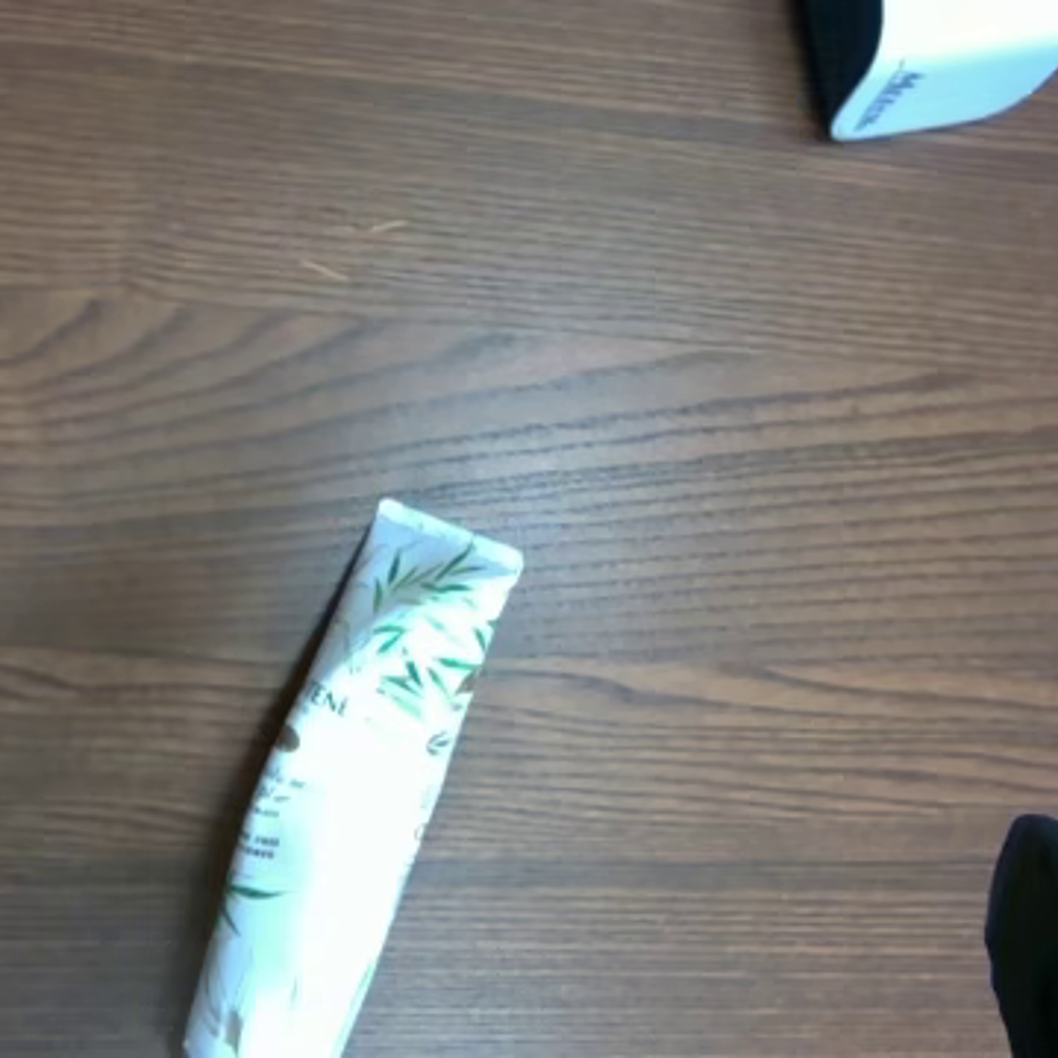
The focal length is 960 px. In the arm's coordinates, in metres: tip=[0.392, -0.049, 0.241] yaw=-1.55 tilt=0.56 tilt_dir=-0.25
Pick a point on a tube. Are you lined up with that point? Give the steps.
Tube: at (354, 780)
Going straight down, the gripper lands at: (360, 692)
Error right in the picture ≈ -0.002 m
Error up in the picture ≈ -0.027 m
Picture right, in the arm's axes = (cos(yaw), sin(yaw)) = (cos(-1.55), sin(-1.55)) = (0.021, -1.000)
Picture up, in the arm's axes = (-sin(yaw), cos(yaw)) = (1.000, 0.021)
Move = error right × picture right + error up × picture up = -0.002 × (0.021, -1.000) + (-0.027) × (1.000, 0.021) = (-0.027, 0.001) m
Goal = tip + move = (0.392, -0.049) + (-0.027, 0.001) = (0.365, -0.048) m
Length of the move = √((-0.027)² + 0.001²) = 0.027 m
Lined up (within 0.02 m)? 0.027 ≥ 0.02, so no
